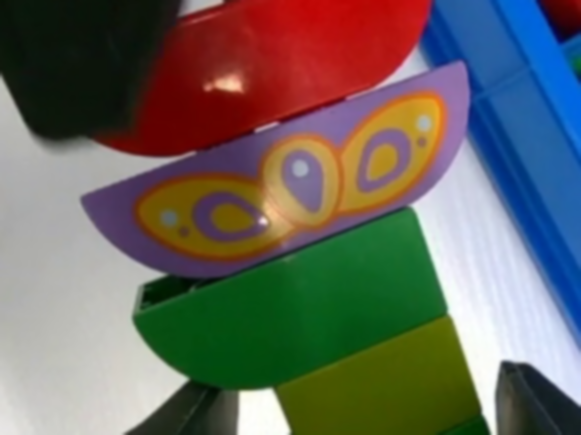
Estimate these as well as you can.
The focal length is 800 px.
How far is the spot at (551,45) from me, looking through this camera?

22.8 cm

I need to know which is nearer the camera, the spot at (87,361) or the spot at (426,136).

the spot at (426,136)

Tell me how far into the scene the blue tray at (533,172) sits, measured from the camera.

28.5 cm

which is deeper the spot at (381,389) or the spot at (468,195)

the spot at (468,195)

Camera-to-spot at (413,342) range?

12.9 cm

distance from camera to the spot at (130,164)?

29.5 cm

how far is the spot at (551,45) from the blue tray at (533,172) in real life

6.8 cm

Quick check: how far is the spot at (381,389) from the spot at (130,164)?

18.7 cm

